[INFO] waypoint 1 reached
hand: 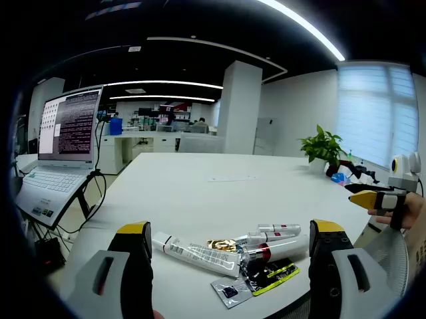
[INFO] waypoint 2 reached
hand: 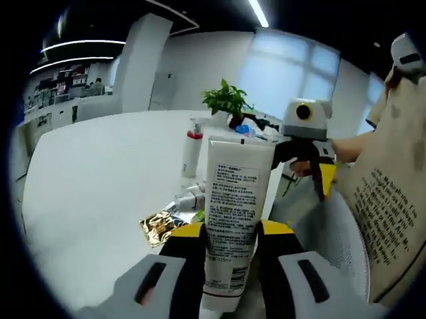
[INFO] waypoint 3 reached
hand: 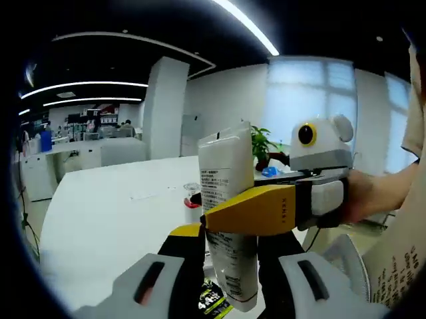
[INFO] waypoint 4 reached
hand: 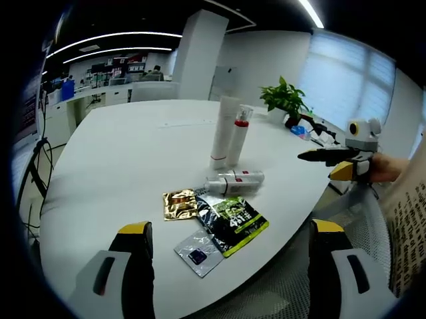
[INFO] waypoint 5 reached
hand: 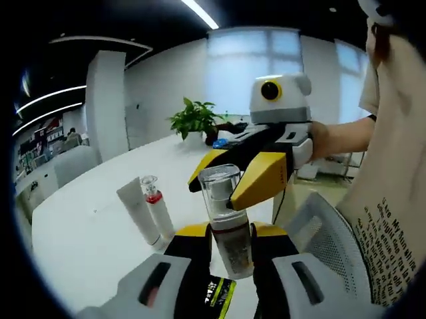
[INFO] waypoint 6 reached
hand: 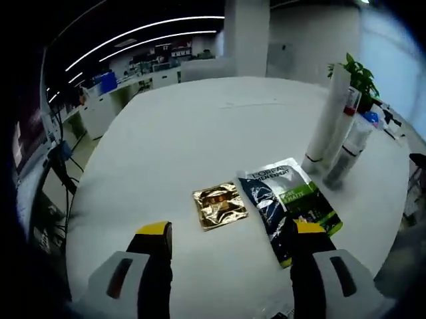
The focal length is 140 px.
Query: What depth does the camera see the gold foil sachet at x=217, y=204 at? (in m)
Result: 0.19m
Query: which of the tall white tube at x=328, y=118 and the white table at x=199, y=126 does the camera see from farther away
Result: the white table
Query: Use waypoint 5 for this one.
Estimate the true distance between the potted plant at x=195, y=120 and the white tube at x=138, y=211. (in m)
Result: 0.80m
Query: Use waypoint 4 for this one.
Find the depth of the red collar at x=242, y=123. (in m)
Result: 0.34m
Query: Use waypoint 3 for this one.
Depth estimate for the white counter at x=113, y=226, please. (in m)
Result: 0.30m
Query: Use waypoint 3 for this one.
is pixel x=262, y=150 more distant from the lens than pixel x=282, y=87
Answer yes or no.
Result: no
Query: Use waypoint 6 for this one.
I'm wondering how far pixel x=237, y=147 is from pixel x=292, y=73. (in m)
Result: 2.95m
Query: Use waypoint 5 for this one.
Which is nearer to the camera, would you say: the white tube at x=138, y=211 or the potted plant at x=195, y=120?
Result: the white tube
